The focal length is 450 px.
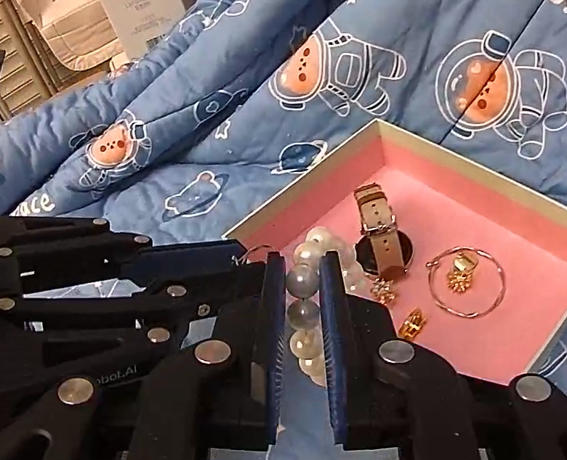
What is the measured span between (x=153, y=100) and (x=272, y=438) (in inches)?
14.55

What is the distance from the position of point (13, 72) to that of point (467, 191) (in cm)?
148.5

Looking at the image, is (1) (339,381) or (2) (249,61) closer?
(1) (339,381)

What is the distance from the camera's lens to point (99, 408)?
0.231ft

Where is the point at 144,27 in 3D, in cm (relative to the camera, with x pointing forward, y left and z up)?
(59.2, 21.1, 29.3)

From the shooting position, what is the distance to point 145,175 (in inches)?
17.11

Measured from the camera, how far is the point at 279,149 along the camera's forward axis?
1.289ft

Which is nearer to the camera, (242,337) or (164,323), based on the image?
(242,337)

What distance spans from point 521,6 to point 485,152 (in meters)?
0.113

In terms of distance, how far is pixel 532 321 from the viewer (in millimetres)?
240

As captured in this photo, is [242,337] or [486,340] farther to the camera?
[486,340]

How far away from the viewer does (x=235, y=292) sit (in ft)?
0.587

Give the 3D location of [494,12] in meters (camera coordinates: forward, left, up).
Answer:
(0.261, -0.149, 0.147)

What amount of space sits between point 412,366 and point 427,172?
0.878 feet

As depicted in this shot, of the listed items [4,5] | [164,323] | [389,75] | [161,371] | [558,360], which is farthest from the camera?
[4,5]

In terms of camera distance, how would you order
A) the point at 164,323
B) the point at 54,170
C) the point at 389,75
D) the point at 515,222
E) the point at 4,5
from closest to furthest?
the point at 164,323 < the point at 515,222 < the point at 389,75 < the point at 54,170 < the point at 4,5

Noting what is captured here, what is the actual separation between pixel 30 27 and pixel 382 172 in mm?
1256

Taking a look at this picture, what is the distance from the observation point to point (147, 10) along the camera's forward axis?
1.881 ft

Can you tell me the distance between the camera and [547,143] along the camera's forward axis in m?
0.285

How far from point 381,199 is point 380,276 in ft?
0.167

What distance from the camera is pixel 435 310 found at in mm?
269

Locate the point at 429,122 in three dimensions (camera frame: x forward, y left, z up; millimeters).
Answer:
(326, -114, 81)

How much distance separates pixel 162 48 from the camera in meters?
0.433
